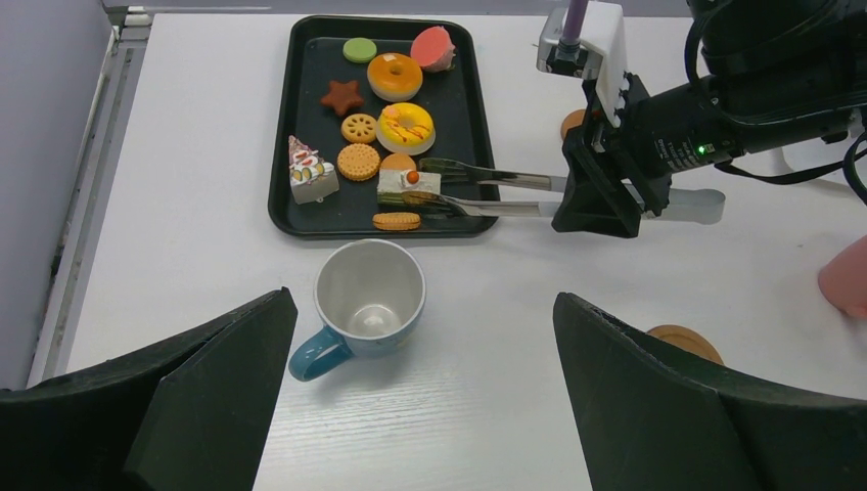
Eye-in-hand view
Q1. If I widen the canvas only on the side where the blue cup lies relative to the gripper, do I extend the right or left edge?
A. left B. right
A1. A. left

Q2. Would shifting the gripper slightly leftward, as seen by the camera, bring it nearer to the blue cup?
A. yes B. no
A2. A. yes

